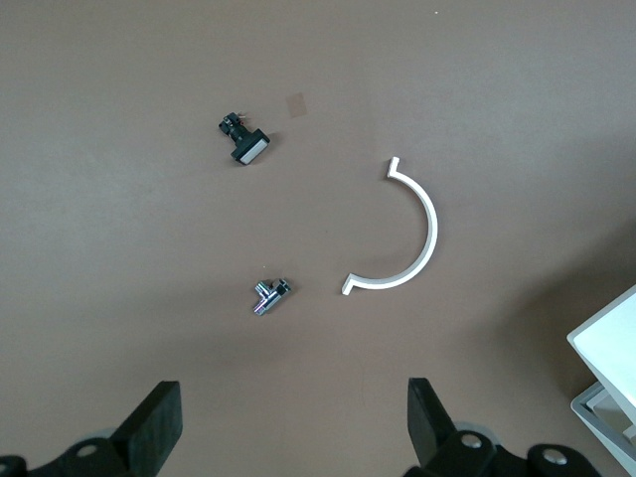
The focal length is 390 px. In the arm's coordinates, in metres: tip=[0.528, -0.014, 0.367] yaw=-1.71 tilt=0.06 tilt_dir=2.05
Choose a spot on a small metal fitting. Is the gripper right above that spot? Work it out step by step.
Small metal fitting: pixel (272, 293)
Going straight down, the gripper lands at: (327, 254)
Offset right in the picture ≈ -0.076 m
Offset up in the picture ≈ -0.051 m
Picture right, in the arm's axes = (cos(yaw), sin(yaw)) = (cos(-1.71), sin(-1.71)) = (-0.139, -0.990)
Picture up, in the arm's axes = (-sin(yaw), cos(yaw)) = (0.990, -0.139)
Move = offset right * picture right + offset up * picture up = -0.076 * (-0.139, -0.990) + (-0.051) * (0.990, -0.139) = (-0.040, 0.082) m
Goal = tip + move = (0.528, -0.014) + (-0.040, 0.082) = (0.488, 0.068) m
Length of the move = sqrt((-0.040)^2 + 0.082^2) = 0.091 m
Lined up (within 0.02 m)? 0.091 >= 0.02, so no
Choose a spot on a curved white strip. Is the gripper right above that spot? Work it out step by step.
Curved white strip: pixel (372, 283)
Going straight down, the gripper lands at: (327, 254)
Offset right in the picture ≈ 0.059 m
Offset up in the picture ≈ -0.037 m
Picture right, in the arm's axes = (cos(yaw), sin(yaw)) = (cos(-1.71), sin(-1.71)) = (-0.139, -0.990)
Picture up, in the arm's axes = (-sin(yaw), cos(yaw)) = (0.990, -0.139)
Move = offset right * picture right + offset up * picture up = 0.059 * (-0.139, -0.990) + (-0.037) * (0.990, -0.139) = (-0.045, -0.053) m
Goal = tip + move = (0.528, -0.014) + (-0.045, -0.053) = (0.483, -0.067) m
Length of the move = sqrt((-0.045)^2 + (-0.053)^2) = 0.070 m
Lined up (within 0.02 m)? 0.070 >= 0.02, so no
